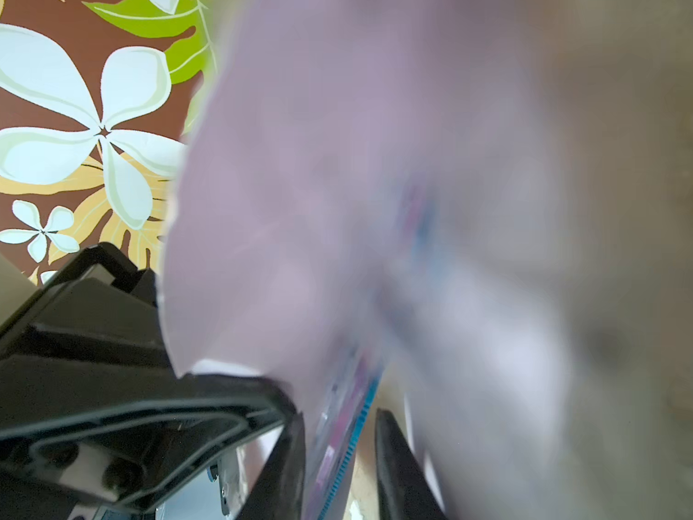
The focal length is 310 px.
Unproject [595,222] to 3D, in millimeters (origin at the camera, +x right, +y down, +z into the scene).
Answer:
(80, -11, 103)

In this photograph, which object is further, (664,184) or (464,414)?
(464,414)

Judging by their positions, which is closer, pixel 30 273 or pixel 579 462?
pixel 579 462

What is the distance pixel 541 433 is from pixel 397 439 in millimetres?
60

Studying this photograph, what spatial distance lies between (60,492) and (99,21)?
496mm

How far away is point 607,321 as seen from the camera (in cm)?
9.7

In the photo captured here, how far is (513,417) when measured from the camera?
116 mm

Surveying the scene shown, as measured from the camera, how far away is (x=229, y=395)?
76 millimetres

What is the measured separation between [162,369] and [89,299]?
40mm

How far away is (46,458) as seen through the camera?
0.079 m

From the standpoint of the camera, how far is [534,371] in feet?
0.369

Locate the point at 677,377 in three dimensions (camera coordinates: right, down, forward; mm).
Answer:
(86, 29, 85)

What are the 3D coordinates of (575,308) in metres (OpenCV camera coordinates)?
(0.075, 0.015, 0.105)

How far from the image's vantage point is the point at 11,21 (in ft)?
1.113

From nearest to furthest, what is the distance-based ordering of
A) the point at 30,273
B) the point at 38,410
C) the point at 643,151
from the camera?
the point at 38,410 → the point at 643,151 → the point at 30,273

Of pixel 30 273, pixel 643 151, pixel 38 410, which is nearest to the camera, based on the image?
pixel 38 410

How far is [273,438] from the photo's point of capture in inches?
4.03

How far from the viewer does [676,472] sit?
83 mm

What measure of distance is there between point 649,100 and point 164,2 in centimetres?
51.6

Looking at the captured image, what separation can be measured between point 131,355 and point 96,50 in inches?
19.16

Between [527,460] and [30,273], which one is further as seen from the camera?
[30,273]

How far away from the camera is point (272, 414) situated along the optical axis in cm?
8.2
